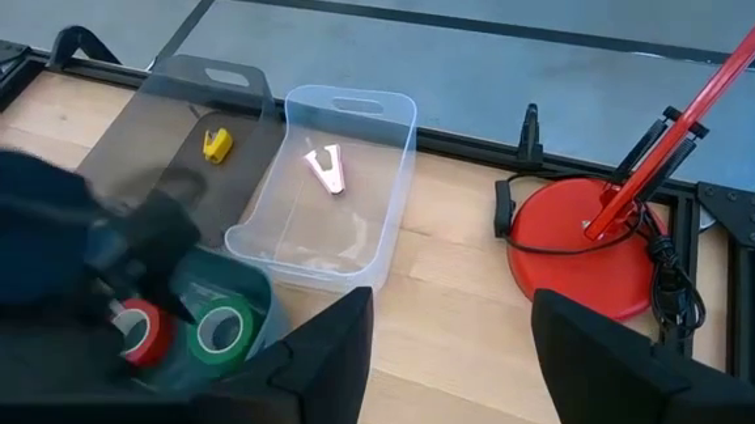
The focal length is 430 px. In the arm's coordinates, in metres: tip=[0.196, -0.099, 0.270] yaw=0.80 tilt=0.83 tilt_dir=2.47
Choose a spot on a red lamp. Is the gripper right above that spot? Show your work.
Red lamp: pixel (584, 236)
Spot straight below the gripper: (465, 405)
Offset right in the image ≈ 0.107 m
Offset up in the image ≈ 0.129 m
Image right, in the arm's axes = (cos(yaw), sin(yaw)) = (cos(0.80), sin(0.80)) = (0.697, 0.717)
Image up, in the arm's axes = (-sin(yaw), cos(yaw)) = (-0.717, 0.697)
Move = offset right · image right + offset up · image up = 0.107 · (0.697, 0.717) + 0.129 · (-0.717, 0.697) = (-0.018, 0.167) m
New position = tip + move = (0.196, -0.099) + (-0.018, 0.167) = (0.178, 0.068) m
Length of the move = √((-0.018)² + 0.167²) = 0.168 m
Lined up (within 0.02 m)? 0.168 ≥ 0.02, so no
